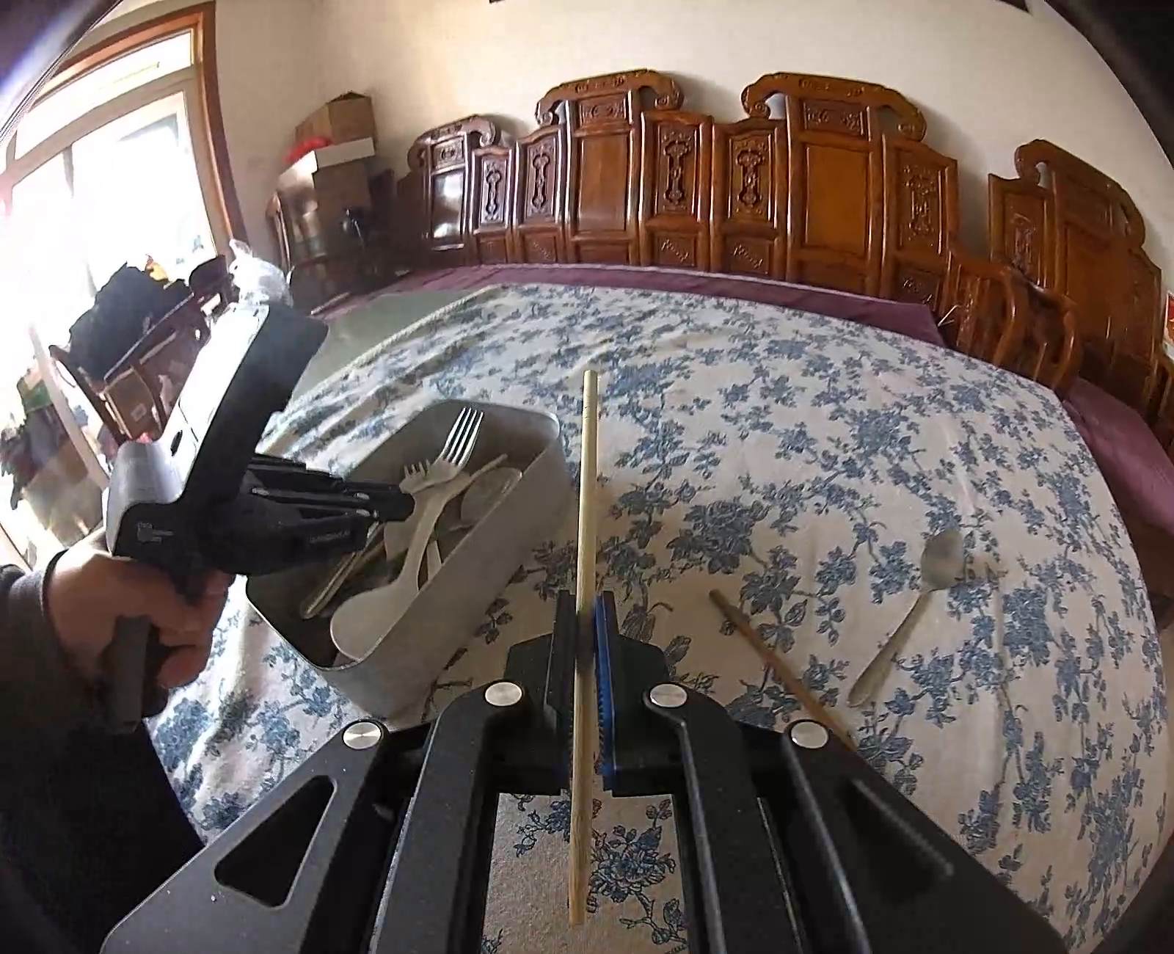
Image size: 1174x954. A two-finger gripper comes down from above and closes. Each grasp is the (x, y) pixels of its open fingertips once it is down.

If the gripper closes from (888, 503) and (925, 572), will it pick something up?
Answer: No

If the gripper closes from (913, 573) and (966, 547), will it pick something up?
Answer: No

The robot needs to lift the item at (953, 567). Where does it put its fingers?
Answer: [[912, 540], [969, 583]]

